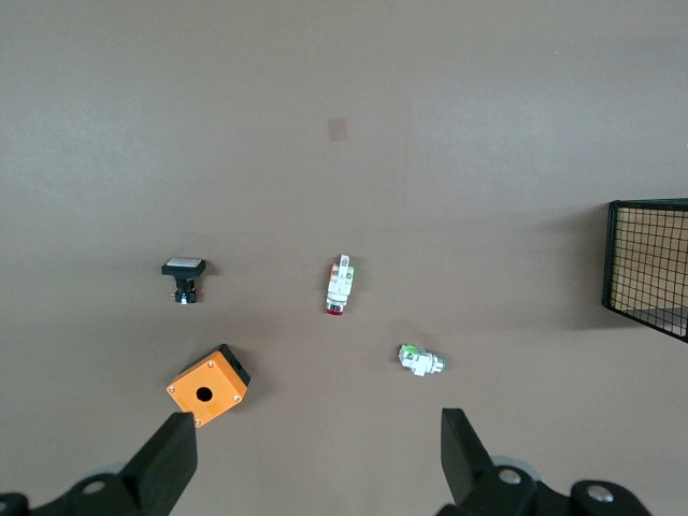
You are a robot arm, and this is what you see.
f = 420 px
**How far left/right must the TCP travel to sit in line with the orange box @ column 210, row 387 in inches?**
left: 6.8 inches

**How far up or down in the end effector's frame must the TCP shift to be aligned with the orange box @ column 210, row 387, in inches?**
down: 5.4 inches

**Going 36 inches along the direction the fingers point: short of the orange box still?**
no

